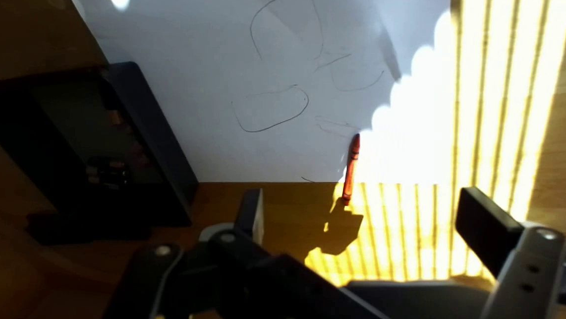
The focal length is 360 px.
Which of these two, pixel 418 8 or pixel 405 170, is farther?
pixel 405 170

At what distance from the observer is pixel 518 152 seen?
0.911 ft

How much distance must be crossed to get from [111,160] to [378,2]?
31.8cm

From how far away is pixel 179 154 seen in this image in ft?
1.191

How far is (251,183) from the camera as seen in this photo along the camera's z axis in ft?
1.239

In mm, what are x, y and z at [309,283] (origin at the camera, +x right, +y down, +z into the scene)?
(6, 30, 87)

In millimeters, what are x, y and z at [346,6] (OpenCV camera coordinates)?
(43, -103, 242)

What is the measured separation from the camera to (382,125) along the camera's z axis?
294 mm

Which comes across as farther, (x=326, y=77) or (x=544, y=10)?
(x=326, y=77)

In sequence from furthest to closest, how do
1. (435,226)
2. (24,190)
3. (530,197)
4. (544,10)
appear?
1. (24,190)
2. (435,226)
3. (530,197)
4. (544,10)

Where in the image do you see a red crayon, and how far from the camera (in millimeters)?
[351,169], 330 millimeters

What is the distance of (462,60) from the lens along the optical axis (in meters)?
0.245

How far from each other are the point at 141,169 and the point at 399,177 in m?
0.270

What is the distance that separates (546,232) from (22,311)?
0.747 m

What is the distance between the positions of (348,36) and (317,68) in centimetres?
3.3

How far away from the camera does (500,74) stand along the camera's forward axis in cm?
24.4

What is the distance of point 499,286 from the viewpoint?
0.276 ft

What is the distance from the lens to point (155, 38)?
0.980 feet
